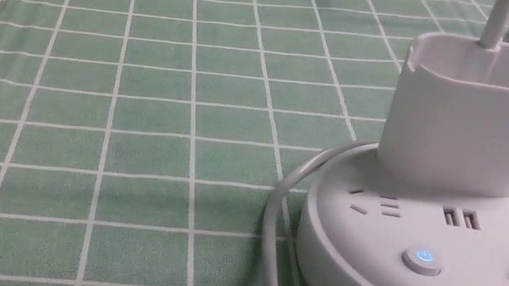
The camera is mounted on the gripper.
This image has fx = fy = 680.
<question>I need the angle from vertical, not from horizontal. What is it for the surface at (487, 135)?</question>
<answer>~0 degrees.</answer>
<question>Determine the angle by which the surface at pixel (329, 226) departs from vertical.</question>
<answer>~65 degrees.</answer>
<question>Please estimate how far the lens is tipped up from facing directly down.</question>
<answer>~56 degrees.</answer>
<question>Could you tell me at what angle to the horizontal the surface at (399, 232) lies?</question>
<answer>~2 degrees.</answer>
